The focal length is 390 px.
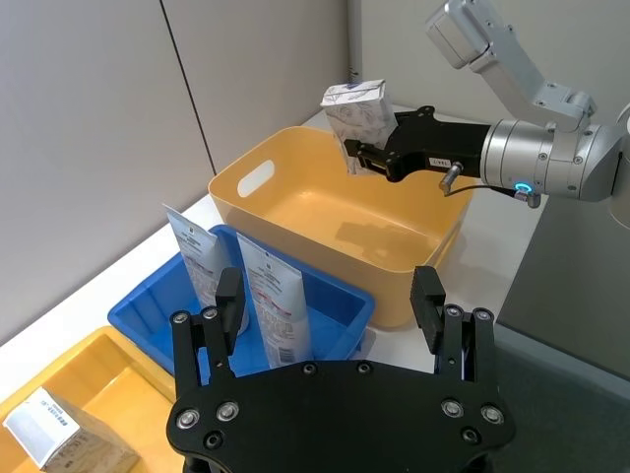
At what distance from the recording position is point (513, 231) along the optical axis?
58.2 cm

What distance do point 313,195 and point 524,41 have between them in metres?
0.49

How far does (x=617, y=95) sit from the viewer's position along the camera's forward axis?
68.2 cm

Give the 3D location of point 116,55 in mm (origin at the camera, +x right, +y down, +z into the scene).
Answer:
(-234, -215, 453)

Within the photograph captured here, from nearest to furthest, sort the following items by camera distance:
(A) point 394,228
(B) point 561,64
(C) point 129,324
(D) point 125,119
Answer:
(C) point 129,324 → (D) point 125,119 → (A) point 394,228 → (B) point 561,64

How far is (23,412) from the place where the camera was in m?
0.31

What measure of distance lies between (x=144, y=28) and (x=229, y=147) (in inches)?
10.81

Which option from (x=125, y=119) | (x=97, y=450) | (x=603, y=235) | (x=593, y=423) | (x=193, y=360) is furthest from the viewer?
(x=593, y=423)

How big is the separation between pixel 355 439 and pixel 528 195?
292 mm

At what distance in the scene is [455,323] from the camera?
14.9cm

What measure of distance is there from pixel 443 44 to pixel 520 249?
38.3 centimetres

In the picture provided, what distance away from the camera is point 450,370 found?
0.447ft

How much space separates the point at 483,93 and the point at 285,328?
714 millimetres

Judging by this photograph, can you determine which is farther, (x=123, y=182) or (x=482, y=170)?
(x=123, y=182)

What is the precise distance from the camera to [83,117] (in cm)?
45.0

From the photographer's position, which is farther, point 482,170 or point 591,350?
point 591,350

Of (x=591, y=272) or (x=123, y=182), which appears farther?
(x=591, y=272)

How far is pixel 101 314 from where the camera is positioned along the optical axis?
507 millimetres

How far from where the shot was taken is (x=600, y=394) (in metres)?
1.16

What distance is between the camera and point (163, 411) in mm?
410

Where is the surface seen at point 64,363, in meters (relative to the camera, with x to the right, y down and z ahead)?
(-0.250, 0.126, 0.383)

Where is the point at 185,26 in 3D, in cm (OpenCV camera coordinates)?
(-17.4, -28.5, 51.9)

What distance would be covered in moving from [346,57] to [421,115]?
657mm
